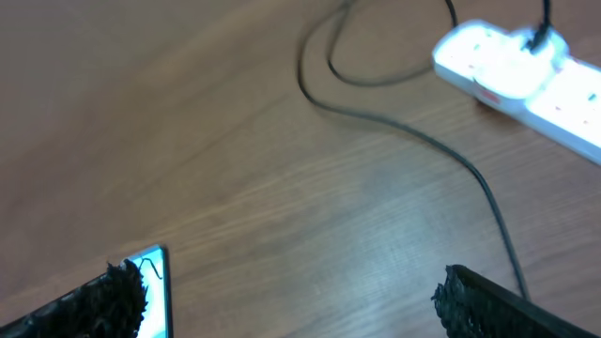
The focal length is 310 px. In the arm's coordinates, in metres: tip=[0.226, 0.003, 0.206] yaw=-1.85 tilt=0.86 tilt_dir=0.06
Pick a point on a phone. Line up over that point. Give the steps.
Phone: at (151, 259)
Going straight down, the gripper lands at: (383, 283)
Gap right in the image ≈ -0.293 m
Gap up in the image ≈ 0.027 m
Image right, in the arm's axes = (cos(yaw), sin(yaw)) = (cos(-1.85), sin(-1.85)) = (-0.276, -0.961)
Image up, in the arm's axes = (-sin(yaw), cos(yaw)) = (0.961, -0.276)
Move = gap right * image right + gap up * image up = -0.293 * (-0.276, -0.961) + 0.027 * (0.961, -0.276) = (0.107, 0.274) m
Target = tip + move = (0.226, 0.003) + (0.107, 0.274) = (0.333, 0.277) m
Length of the move = sqrt(0.107^2 + 0.274^2) = 0.294 m
Already lined up (within 0.02 m)? 0.294 >= 0.02, so no
